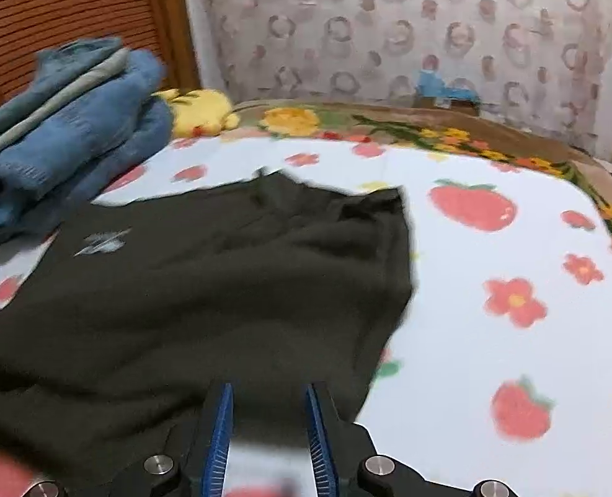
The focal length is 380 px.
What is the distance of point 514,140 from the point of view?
1394 mm

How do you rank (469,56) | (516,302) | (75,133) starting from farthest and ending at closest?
(469,56) → (75,133) → (516,302)

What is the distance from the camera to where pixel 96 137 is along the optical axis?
14.04 inches

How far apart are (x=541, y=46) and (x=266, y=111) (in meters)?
1.543

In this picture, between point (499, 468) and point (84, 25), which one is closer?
point (499, 468)

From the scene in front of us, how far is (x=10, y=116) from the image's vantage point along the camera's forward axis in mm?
295

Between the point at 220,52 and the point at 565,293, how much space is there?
2626 millimetres

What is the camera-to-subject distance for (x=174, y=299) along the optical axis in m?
0.188

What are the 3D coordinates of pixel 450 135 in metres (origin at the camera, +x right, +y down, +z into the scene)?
(0.510, -0.407, 1.330)

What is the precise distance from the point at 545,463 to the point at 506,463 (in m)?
0.023

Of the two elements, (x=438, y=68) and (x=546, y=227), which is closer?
(x=546, y=227)

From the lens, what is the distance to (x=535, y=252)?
29.0 cm

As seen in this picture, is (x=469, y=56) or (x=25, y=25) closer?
(x=25, y=25)

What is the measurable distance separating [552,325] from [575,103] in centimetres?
219.6

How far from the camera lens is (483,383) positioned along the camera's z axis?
194mm

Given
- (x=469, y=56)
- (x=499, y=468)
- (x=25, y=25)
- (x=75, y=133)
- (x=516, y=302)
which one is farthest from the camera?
(x=469, y=56)

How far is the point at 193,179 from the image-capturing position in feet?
1.327

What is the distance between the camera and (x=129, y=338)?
18.1cm

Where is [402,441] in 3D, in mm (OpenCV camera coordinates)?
(47, 87, 169)

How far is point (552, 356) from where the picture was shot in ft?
0.668

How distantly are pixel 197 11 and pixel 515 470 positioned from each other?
2.733 metres

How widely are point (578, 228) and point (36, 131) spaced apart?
1.687 ft

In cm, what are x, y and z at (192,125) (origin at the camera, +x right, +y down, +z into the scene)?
(-34.5, -39.6, 120.5)
